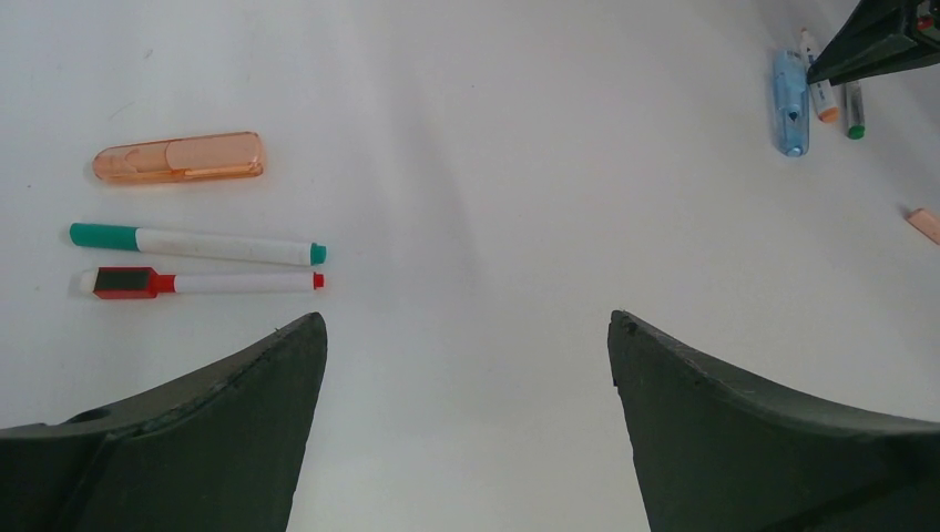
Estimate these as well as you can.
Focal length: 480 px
Would taping a card over the right half of the image leave the teal-ended pen at (92, 235) mostly uncovered?
yes
To slide the teal-ended pen at (92, 235) toward the centre of the photo, which side of it should you push on, right or left?
left
If this photo were rotated 90 degrees clockwise, would the red-ended pen at (115, 283) end up nearer the bottom or top?
top
